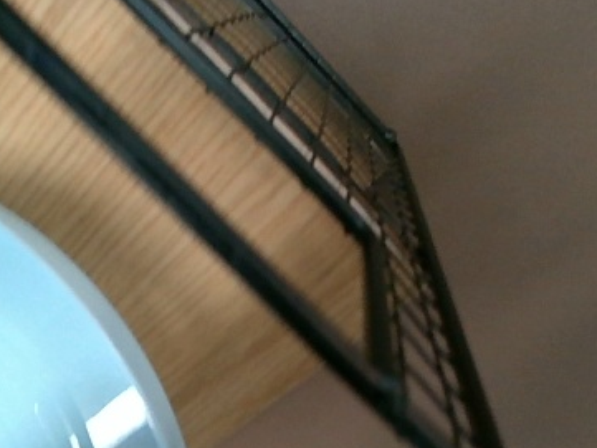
Of the surface at (485, 366) and the surface at (250, 220), the one nearer the lens is the surface at (250, 220).
The camera sees the surface at (439, 167) at a depth of 13.0 inches.
From the viewpoint of this photo, the surface at (553, 184) is 12.9 inches away.
The surface at (581, 101) lies at roughly 12.4 inches from the camera.
Of the surface at (111, 210) and the surface at (559, 253), nearest the camera position is the surface at (111, 210).
